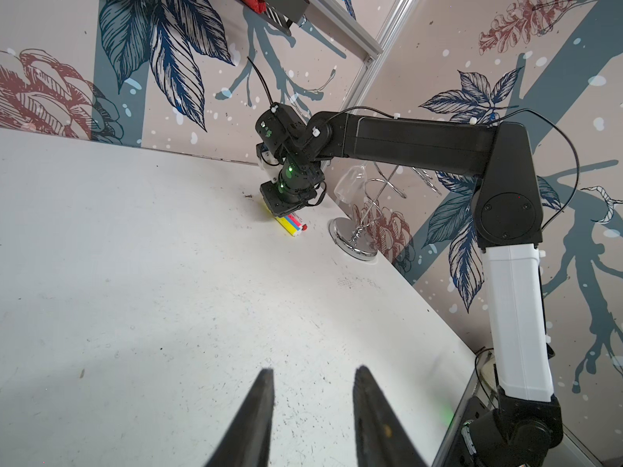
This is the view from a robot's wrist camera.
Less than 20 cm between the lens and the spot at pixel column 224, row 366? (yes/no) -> No
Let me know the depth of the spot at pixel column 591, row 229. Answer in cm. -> ~52.1 cm
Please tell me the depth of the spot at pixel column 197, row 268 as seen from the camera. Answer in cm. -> ~40.5 cm
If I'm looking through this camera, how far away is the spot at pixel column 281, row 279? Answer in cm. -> ~48.1 cm
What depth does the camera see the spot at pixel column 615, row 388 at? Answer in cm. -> ~52.4 cm
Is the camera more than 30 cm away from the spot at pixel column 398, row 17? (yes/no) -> Yes
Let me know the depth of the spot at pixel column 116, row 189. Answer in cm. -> ~43.7 cm
